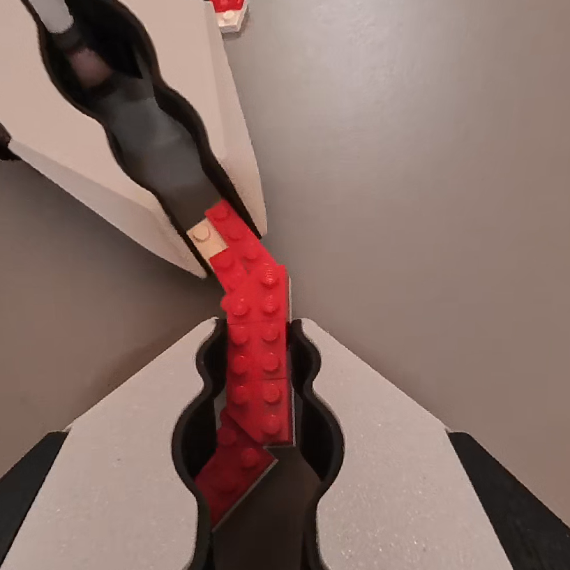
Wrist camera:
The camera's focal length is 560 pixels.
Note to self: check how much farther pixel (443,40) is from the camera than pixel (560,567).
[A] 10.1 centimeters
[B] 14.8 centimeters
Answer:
B
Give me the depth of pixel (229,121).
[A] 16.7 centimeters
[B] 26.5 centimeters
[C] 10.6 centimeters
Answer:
A
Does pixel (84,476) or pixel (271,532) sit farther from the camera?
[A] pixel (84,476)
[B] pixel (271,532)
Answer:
B
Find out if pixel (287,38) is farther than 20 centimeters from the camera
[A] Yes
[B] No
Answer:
A
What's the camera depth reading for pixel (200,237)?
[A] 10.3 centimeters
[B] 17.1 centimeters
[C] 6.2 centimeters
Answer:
B
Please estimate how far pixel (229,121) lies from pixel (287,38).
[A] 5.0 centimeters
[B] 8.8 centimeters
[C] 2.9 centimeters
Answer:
B
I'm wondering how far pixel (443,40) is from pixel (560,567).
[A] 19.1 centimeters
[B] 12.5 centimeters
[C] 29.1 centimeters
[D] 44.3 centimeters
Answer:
A
